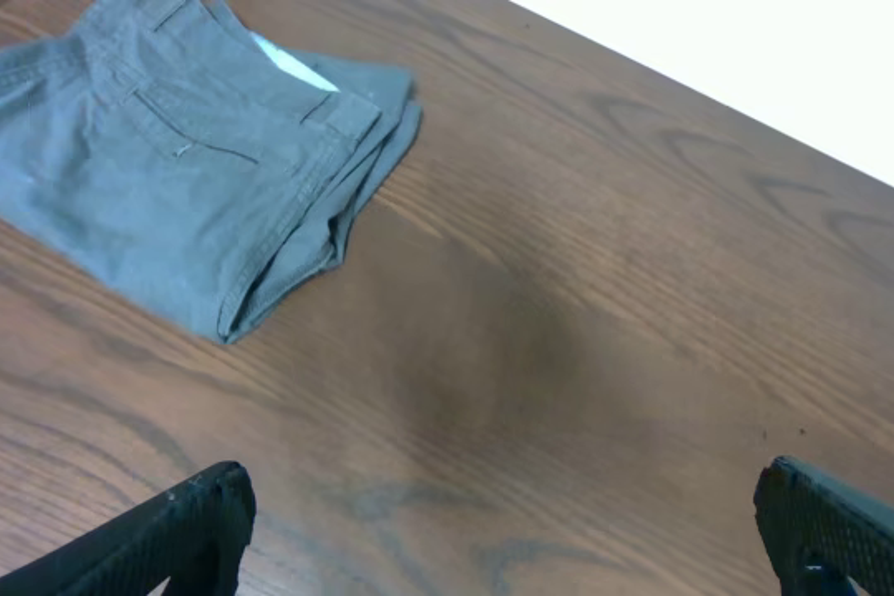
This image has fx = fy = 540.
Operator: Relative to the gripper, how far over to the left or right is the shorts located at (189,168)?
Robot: 25.0 cm to the left
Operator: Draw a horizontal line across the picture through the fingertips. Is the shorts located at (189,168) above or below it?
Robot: above
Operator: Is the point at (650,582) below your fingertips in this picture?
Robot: yes
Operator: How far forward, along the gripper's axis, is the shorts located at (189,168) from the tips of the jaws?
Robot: 34.9 cm
